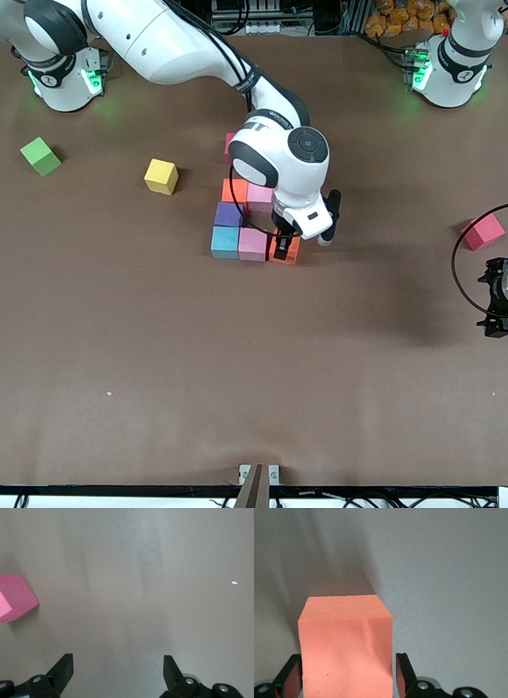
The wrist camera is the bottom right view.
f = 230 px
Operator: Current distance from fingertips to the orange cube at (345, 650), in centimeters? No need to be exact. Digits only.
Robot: 3
